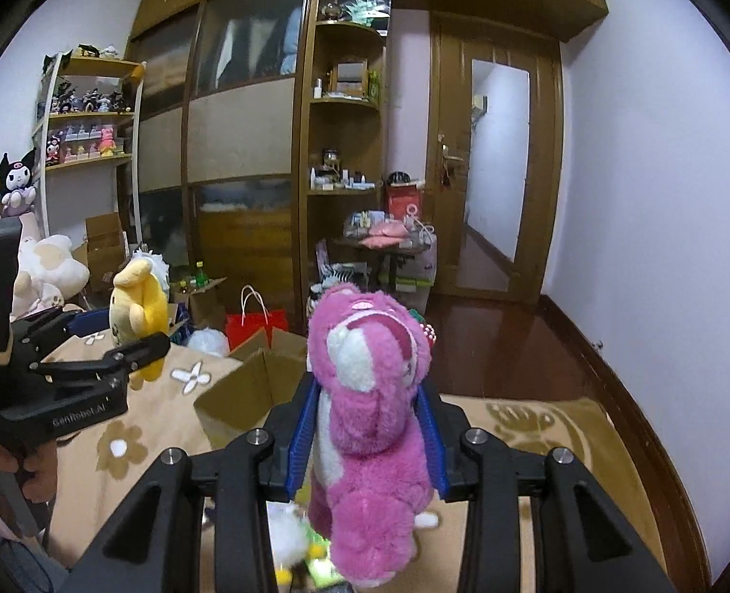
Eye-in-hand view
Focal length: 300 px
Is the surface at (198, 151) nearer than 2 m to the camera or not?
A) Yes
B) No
A
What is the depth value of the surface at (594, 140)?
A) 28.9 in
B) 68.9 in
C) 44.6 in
C
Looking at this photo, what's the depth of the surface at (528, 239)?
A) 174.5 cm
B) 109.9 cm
A
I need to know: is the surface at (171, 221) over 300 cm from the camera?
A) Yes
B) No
B
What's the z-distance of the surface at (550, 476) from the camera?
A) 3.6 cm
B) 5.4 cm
B
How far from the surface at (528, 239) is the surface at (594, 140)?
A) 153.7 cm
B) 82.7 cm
B
